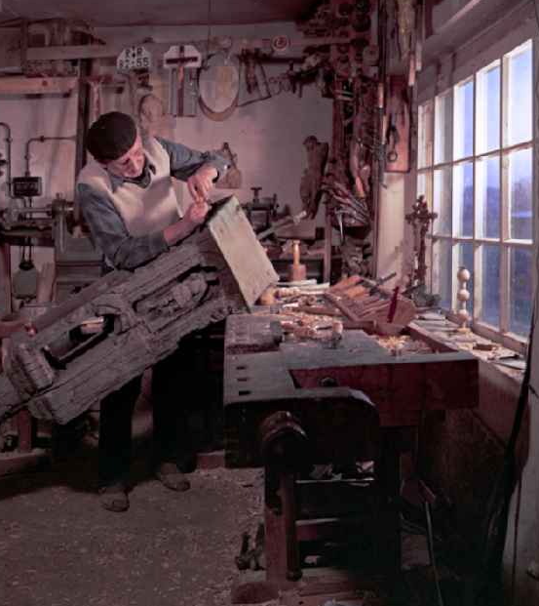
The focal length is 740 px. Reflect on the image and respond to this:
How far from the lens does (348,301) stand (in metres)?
4.59

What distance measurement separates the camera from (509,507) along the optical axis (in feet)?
8.69

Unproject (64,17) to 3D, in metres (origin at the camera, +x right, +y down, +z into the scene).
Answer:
(-2.15, -3.00, 7.86)

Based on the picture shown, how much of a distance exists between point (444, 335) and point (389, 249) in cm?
188

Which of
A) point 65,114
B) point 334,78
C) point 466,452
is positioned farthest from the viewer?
point 65,114

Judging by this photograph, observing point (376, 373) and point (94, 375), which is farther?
point (94, 375)

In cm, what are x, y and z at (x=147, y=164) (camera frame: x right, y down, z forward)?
(-74, -84, 450)

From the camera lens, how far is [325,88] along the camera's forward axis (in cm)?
724

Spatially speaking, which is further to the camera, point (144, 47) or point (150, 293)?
point (144, 47)

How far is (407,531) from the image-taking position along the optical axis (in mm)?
3608

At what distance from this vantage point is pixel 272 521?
9.46 ft

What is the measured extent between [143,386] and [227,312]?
2635 mm

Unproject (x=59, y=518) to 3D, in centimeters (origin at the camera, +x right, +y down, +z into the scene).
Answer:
(-117, 120, 405)

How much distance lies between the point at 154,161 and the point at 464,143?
185cm

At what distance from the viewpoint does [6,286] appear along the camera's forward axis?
7929 mm

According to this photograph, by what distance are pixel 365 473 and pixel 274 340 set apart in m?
1.14

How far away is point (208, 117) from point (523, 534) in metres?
6.24

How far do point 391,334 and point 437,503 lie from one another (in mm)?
896

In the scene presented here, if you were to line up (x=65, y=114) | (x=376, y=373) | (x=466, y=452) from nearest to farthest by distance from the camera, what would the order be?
1. (x=376, y=373)
2. (x=466, y=452)
3. (x=65, y=114)

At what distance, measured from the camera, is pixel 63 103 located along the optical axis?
8221 millimetres

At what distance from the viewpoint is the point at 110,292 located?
391 cm

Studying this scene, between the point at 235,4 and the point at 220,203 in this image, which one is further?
the point at 235,4

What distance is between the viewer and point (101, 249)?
4239 millimetres
